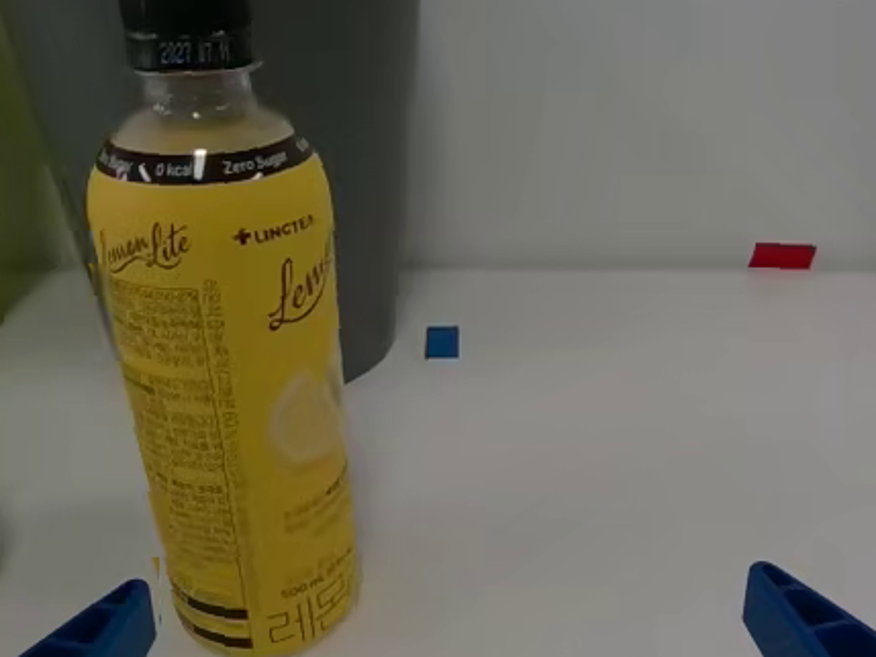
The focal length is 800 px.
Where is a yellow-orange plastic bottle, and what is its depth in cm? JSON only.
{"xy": [227, 341], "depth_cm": 20.4}
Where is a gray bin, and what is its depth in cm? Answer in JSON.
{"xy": [331, 15], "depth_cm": 31.4}
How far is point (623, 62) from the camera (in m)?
0.479
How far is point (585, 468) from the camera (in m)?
0.363
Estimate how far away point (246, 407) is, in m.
0.214
